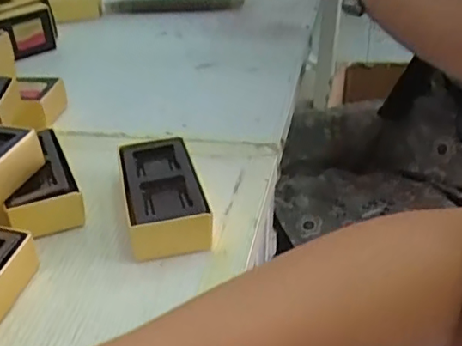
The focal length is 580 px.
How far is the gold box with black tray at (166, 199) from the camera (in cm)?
43.8
